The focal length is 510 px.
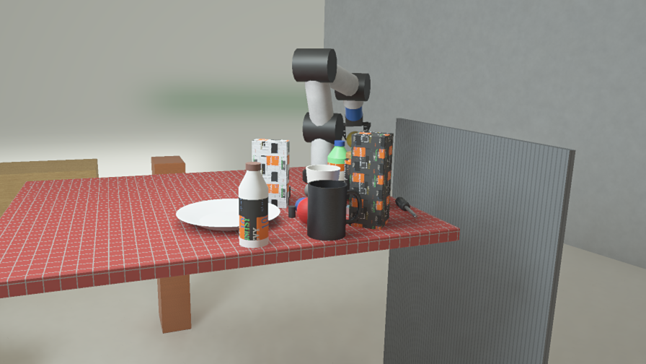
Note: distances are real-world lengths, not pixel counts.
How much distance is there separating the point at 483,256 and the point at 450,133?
402 mm

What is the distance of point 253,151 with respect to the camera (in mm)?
1254

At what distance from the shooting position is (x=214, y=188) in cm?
146.4

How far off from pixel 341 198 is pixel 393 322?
118.8 cm

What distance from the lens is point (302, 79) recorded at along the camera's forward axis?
142.6cm

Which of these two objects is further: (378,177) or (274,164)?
(274,164)

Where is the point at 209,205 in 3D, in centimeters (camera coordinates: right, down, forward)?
(-27.4, 5.7, 122.7)

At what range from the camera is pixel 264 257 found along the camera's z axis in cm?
98.1

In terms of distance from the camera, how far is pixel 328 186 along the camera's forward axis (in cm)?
109.7

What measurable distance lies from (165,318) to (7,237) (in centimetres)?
151.8

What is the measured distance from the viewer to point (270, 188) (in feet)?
4.160

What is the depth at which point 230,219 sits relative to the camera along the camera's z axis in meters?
1.161

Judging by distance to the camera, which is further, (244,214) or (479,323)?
(479,323)

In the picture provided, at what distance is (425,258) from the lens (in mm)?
1815

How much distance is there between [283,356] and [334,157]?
1.226m

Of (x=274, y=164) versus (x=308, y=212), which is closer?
(x=308, y=212)

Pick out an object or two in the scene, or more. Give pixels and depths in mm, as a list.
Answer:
- mug [329,209]: 1027 mm
- bottle [253,208]: 974 mm
- plate [217,214]: 1199 mm
- screwdriver [404,206]: 1266 mm

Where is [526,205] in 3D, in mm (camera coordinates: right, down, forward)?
(541, 62, 1351)
